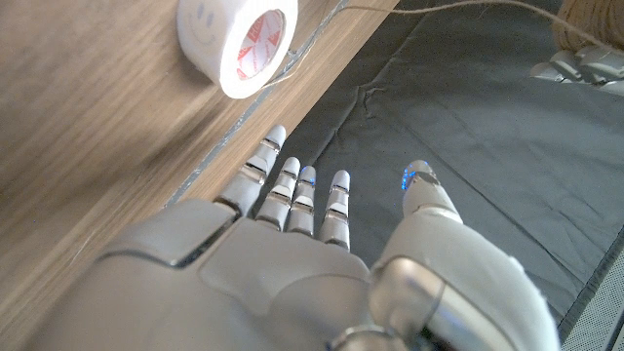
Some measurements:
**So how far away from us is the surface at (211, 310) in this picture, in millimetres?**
51mm

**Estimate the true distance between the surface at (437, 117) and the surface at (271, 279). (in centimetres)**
60.9cm

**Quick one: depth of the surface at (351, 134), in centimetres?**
52.3cm

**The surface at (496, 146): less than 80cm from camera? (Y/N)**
Y

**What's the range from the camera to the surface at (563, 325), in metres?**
0.560m

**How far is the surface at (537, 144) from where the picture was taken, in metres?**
0.571m

